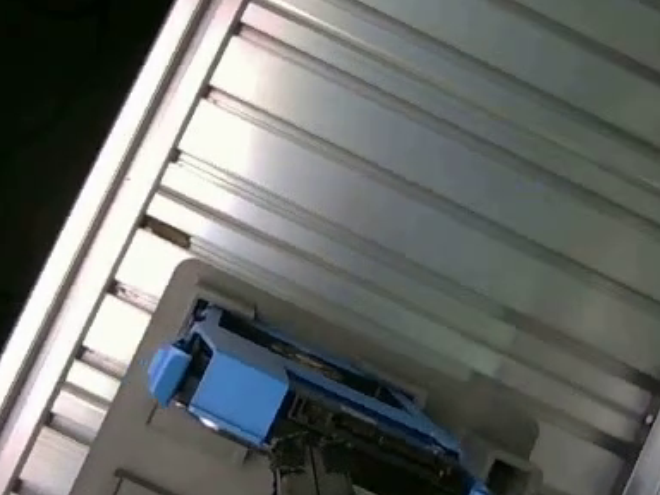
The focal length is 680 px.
| nearest to cam (the surface at (530, 69)|the disk at (234, 389)) | the disk at (234, 389) |
| measured depth of the surface at (549, 432) | 39 cm |
| real distance the disk at (234, 389) to the surface at (530, 69) | 27 cm |
| depth of the surface at (581, 176) | 39 cm |
| the surface at (427, 9) depth | 38 cm |
| range to the surface at (561, 336) | 39 cm |
| the surface at (124, 200) depth estimate | 37 cm |
